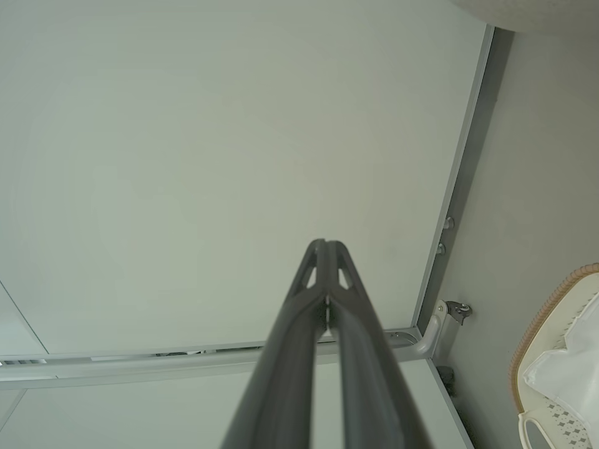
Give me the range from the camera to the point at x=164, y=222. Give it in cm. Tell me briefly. Around 75.1 centimeters.
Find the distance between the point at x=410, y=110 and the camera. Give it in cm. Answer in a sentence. The camera is 64.8 centimeters from the point at x=410, y=110.
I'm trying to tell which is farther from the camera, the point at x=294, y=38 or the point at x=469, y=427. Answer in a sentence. That would be the point at x=469, y=427.
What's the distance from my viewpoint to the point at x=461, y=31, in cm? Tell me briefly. Around 57.2 centimeters.
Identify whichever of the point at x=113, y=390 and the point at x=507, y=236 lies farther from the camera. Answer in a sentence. My answer is the point at x=113, y=390.
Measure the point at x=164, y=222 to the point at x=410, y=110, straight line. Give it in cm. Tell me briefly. roughly 62.2 centimeters
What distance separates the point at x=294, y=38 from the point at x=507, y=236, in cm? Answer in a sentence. They're about 60.6 centimeters apart.
